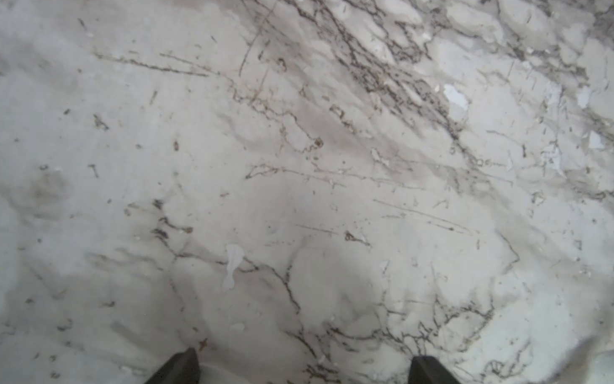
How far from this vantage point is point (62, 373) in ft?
0.286

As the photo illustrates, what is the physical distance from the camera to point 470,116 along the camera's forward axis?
14.0cm

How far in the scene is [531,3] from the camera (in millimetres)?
160

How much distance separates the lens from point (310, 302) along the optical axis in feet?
0.357

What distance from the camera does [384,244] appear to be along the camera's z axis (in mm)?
119

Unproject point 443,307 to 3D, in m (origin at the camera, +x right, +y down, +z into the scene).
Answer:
(0.059, 0.047, 0.122)

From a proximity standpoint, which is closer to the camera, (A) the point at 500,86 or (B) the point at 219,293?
(B) the point at 219,293

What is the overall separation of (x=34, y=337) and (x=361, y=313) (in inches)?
4.43

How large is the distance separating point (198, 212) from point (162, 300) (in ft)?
0.102

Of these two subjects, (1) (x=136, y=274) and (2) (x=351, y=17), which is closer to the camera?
(1) (x=136, y=274)

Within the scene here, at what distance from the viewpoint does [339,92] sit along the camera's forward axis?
12.5 cm

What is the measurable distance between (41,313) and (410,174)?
14.5cm

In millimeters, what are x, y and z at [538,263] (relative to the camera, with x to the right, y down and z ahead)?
(111, 32, 136)

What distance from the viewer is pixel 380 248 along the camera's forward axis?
4.67 inches

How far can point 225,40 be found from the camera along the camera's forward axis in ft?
0.383

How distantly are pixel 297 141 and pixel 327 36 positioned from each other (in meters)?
0.047

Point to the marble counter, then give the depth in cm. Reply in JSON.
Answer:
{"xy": [287, 126], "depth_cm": 11.7}

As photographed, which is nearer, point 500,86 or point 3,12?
point 3,12
